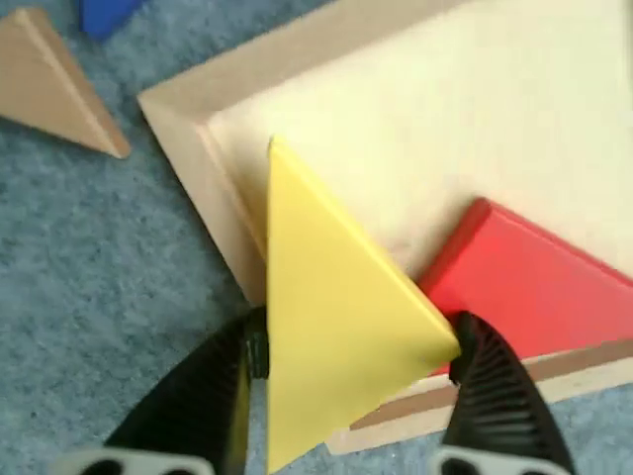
Operator: depth from camera for the yellow triangle at pixel (331,307)
Robot: Approximately 106 millimeters.
Operator: The spot at pixel (542,438) — depth?
Robot: Approximately 79 millimeters.
Operator: Distance of the red triangle at pixel (523,281) from the lens?
Robot: Approximately 119 millimeters.
Operator: Check: the spot at pixel (383,198) nearer than 150 millimeters to camera? Return a boolean.
Robot: True
Operator: What's the z-distance of the square wooden tray at pixel (189,148) from the camera?
Robot: Approximately 103 millimeters.
Operator: Depth of the spot at pixel (39,107) from the viewer?
Robot: Approximately 98 millimeters.
Operator: Looking at this photo, what's the depth of the spot at pixel (474,253)?
Robot: Approximately 116 millimeters.
Operator: I'd like to know the distance between the square wooden tray at pixel (189,148) and the yellow triangle at pixel (331,307).
Robot: Approximately 50 millimeters.
